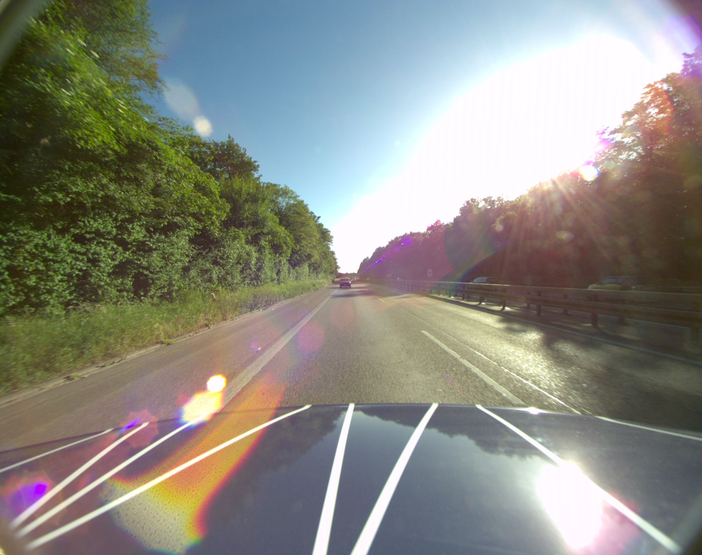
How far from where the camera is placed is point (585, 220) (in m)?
23.0

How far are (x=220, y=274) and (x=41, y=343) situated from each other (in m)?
10.8

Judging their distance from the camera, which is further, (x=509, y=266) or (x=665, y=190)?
(x=509, y=266)

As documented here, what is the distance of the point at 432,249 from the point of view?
63884 millimetres

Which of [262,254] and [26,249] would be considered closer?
[26,249]

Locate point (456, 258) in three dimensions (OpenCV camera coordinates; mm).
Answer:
(20684, -4413, 48952)

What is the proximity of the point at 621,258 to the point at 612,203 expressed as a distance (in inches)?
203

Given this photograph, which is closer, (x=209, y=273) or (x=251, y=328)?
(x=251, y=328)

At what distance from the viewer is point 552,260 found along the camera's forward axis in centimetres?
2882

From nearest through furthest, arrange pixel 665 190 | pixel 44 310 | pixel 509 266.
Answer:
pixel 44 310
pixel 665 190
pixel 509 266

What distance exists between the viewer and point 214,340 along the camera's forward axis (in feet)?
23.4

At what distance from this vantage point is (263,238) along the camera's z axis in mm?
19371

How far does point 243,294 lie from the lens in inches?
489

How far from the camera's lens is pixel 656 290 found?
39.5ft

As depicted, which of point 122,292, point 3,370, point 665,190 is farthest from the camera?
point 665,190

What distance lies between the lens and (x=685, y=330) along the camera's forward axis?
4755 mm

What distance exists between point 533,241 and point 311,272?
39.2 metres

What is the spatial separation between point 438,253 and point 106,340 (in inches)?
2518

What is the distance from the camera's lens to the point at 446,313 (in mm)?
10792

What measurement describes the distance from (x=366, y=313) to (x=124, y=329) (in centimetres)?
818

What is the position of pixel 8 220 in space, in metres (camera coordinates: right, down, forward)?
(-8.07, -1.40, 5.79)

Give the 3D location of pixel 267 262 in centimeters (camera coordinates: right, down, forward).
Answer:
(-752, -155, 2183)

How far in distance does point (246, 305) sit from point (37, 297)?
585 centimetres
